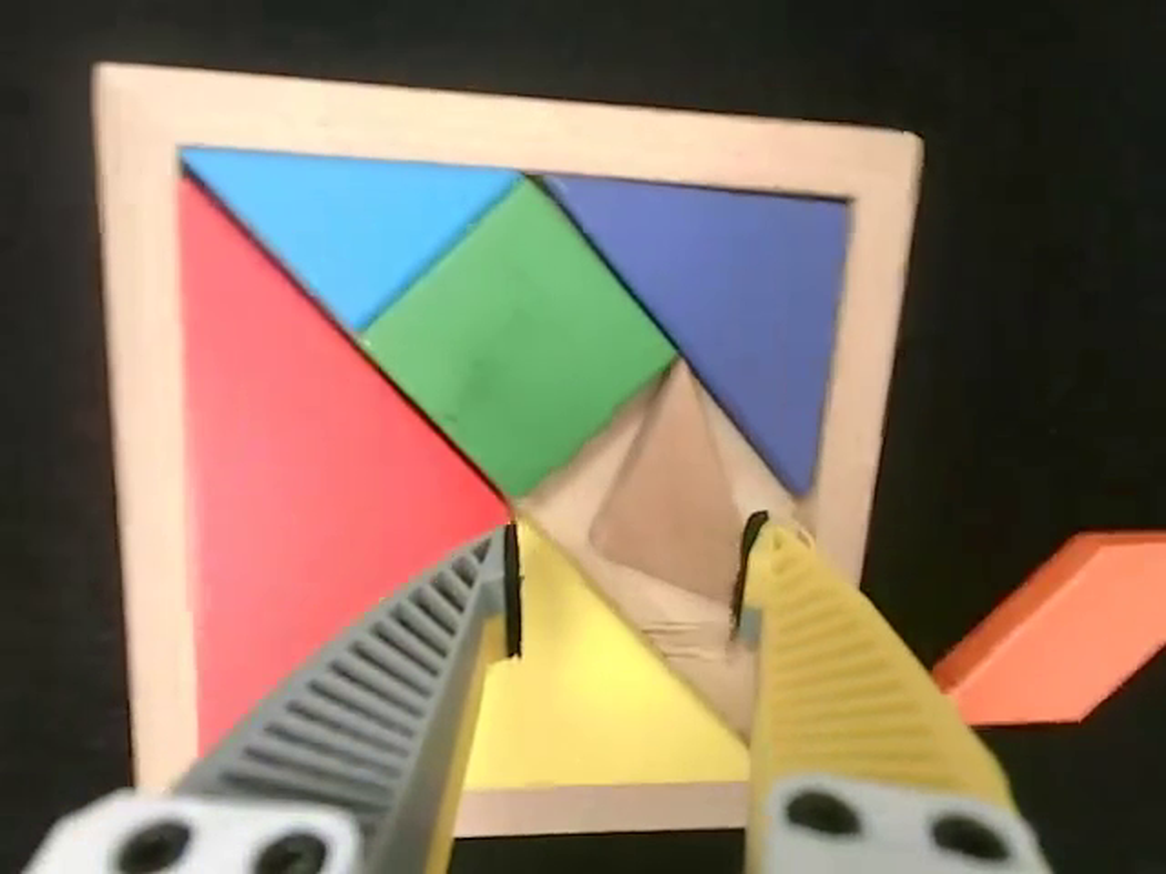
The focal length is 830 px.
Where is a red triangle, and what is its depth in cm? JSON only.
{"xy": [330, 492], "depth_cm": 13.4}
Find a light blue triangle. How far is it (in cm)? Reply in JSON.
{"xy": [354, 226], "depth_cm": 12.6}
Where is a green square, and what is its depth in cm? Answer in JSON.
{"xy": [520, 345], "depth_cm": 13.1}
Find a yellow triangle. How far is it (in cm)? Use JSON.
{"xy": [589, 711], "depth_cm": 14.6}
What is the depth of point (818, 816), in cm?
7.6
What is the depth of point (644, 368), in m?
0.134
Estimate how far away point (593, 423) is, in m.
0.135
